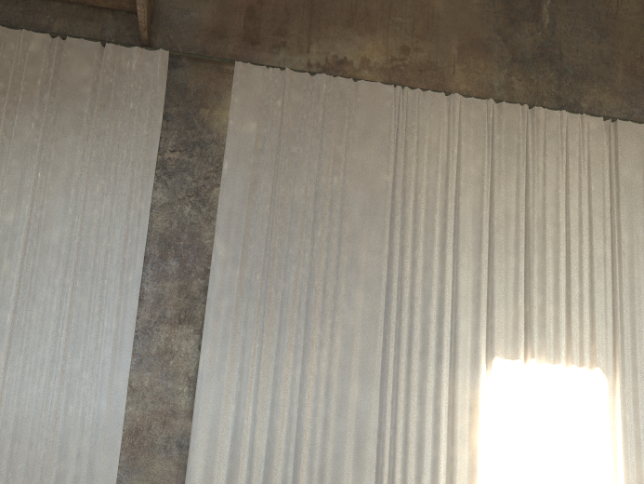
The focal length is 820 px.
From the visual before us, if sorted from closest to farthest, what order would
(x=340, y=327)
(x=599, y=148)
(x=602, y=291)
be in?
(x=340, y=327) < (x=602, y=291) < (x=599, y=148)

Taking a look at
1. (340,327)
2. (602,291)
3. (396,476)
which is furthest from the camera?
(602,291)

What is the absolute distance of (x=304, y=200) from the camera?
1222 centimetres

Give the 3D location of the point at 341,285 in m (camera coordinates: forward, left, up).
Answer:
(11.82, -0.28, -0.63)

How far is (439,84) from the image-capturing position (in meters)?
13.6

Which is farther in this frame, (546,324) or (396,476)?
(546,324)

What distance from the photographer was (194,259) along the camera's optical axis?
11858 millimetres

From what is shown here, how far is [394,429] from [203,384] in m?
2.70

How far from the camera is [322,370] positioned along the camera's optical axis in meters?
11.3

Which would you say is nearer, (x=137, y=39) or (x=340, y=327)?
(x=340, y=327)

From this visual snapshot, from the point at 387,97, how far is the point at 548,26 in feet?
10.9

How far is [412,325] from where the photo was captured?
11.7m

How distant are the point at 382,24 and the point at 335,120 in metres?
2.06

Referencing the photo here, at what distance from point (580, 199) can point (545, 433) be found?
12.5 feet

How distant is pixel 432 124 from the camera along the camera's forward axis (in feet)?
42.9

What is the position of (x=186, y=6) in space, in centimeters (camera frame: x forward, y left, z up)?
(1343, 209, 357)

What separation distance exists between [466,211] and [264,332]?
3650mm

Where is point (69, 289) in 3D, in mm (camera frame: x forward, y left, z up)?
(11250, 3436, -651)

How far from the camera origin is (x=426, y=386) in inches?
449

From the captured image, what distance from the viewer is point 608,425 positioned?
11.6 m

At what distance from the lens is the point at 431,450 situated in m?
11.1

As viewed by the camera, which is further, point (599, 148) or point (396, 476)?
point (599, 148)

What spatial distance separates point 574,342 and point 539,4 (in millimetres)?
5971
